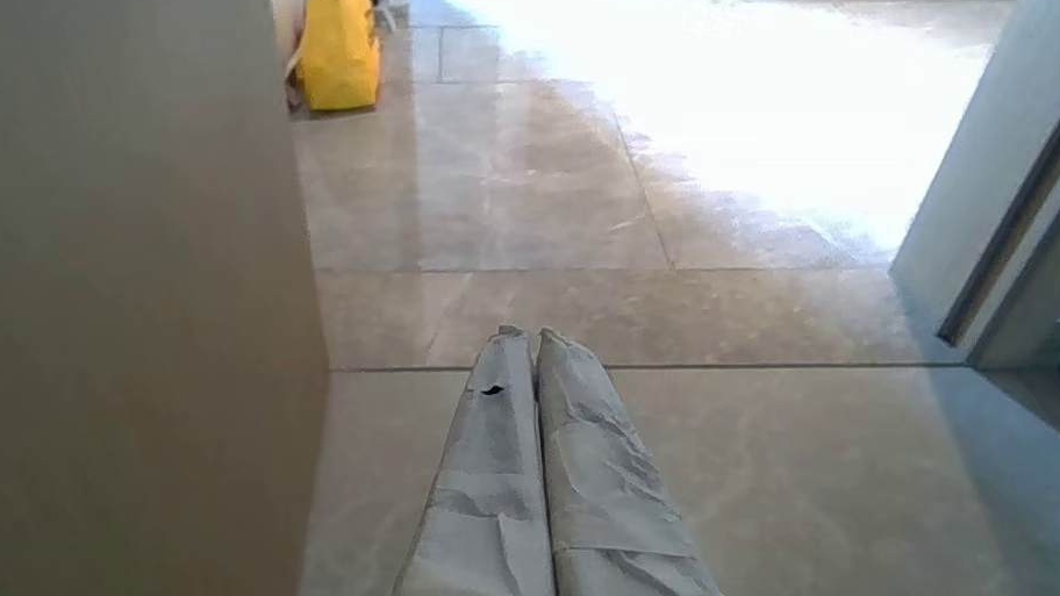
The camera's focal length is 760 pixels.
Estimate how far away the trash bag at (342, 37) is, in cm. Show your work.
True size ≈ 16.7 cm
Endpoints: (303, 37), (375, 37)
Size in pixels = 375 − 303 = 72 px
Distance = focal length × true size ÷ size in pixels = 760 × 16.7 ÷ 72 = 176.3 cm
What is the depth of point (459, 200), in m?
1.470
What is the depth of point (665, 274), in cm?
128.9
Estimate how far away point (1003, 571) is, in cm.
86.8
